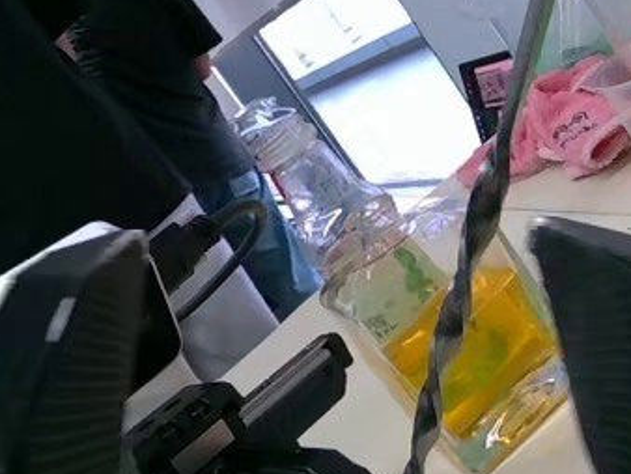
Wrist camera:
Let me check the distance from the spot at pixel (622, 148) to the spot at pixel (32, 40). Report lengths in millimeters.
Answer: 715 mm.
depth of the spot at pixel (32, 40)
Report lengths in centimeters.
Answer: 91.5 cm.
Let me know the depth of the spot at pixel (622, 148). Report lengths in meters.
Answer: 0.566 m.
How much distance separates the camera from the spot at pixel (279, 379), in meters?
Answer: 0.234 m.
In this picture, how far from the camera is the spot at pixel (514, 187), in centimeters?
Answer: 65.8 cm.
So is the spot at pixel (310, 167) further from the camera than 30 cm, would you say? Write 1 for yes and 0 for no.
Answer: 1
